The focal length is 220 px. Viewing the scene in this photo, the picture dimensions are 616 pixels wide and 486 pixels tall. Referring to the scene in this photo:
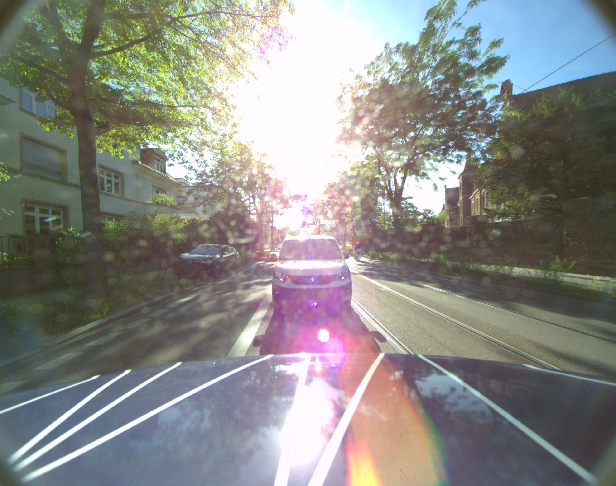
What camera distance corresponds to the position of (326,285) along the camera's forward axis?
4.26 m

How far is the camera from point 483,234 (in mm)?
12214

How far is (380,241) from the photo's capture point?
2747 cm

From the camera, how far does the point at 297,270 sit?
187 inches

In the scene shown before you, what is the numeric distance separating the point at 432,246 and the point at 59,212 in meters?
24.3

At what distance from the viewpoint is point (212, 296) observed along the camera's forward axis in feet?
24.1

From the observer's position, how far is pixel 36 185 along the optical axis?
36.1 feet

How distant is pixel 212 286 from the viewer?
9.17 m

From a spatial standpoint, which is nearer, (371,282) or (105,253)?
(371,282)

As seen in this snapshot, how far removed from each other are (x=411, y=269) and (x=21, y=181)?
20.4 meters

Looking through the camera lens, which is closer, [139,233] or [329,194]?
[139,233]

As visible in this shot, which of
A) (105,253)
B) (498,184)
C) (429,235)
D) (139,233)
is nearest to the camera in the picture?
(139,233)

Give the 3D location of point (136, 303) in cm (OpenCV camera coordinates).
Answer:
(-469, 158, 588)

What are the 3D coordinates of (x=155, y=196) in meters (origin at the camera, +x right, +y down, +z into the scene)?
(-14.43, -4.64, 20.34)

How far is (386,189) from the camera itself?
15.5 meters

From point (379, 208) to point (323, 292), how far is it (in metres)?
68.5

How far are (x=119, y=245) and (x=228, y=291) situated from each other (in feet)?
20.6

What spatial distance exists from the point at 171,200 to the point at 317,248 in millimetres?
20307

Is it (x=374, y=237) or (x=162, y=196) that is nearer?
(x=162, y=196)

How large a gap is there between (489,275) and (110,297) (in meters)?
12.5

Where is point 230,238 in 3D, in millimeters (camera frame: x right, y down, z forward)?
(-9861, -893, 27038)

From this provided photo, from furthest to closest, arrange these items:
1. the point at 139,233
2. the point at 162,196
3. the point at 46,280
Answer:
the point at 162,196 → the point at 139,233 → the point at 46,280

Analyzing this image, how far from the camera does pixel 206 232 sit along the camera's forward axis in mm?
22618
